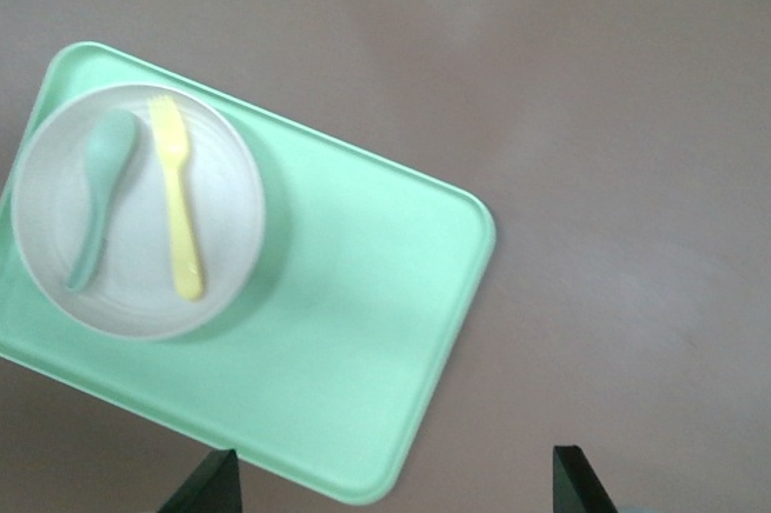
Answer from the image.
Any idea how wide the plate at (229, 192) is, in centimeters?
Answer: Something like 18.5 centimeters.
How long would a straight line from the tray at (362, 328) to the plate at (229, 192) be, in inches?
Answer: ~5.8 inches
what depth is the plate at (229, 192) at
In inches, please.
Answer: The plate at (229, 192) sits about 16.3 inches away.
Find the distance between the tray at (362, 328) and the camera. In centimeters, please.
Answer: Roughly 42.5 centimeters from the viewpoint.
